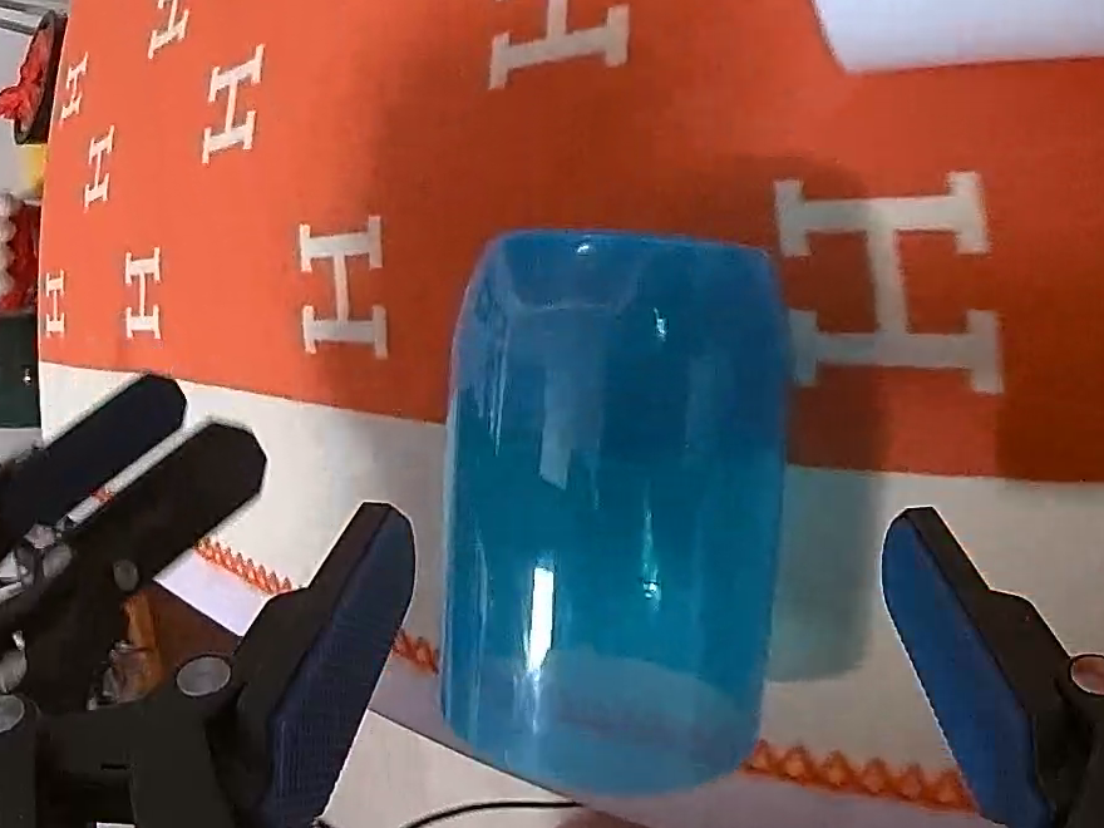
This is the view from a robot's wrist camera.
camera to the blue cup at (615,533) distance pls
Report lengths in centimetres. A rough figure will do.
13 cm from the camera.
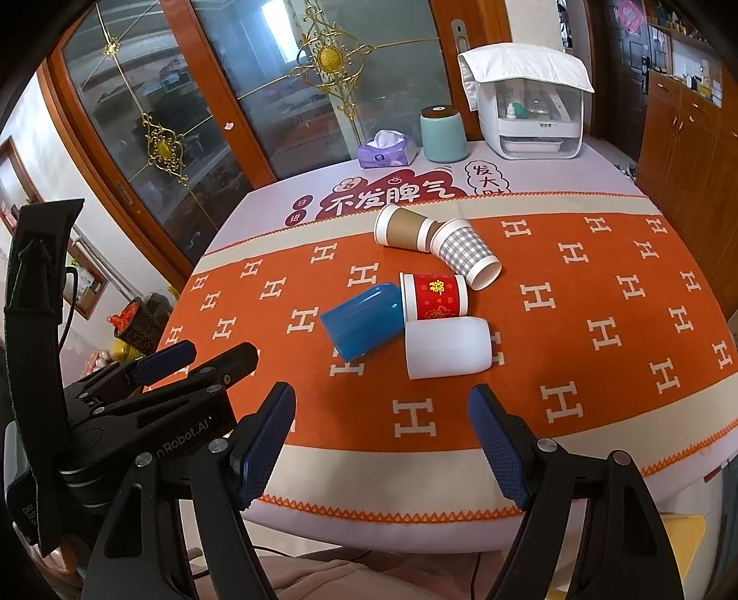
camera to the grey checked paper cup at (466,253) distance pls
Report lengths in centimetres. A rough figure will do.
35 cm from the camera.
